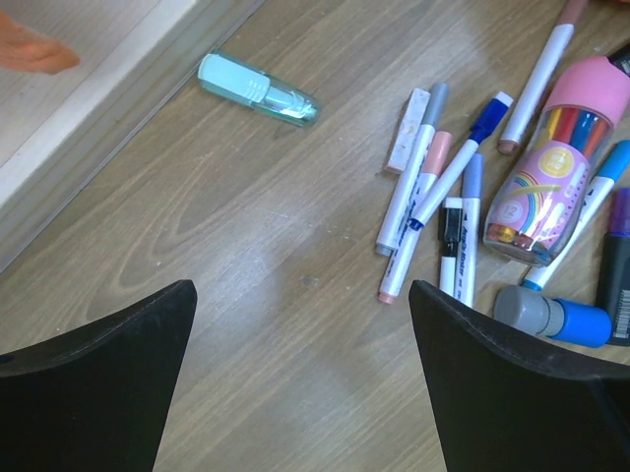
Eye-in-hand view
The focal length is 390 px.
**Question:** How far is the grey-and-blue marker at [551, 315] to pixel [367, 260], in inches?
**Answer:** approx 4.8 inches

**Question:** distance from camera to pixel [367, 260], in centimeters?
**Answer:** 27.2 centimeters, roughly.

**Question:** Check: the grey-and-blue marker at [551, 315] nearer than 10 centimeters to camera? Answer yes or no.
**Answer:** No

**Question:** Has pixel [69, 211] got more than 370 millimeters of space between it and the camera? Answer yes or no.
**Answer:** No

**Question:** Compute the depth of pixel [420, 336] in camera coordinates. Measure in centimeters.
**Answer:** Around 13.5 centimeters.

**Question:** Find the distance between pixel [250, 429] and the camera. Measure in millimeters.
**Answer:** 277 millimeters from the camera.

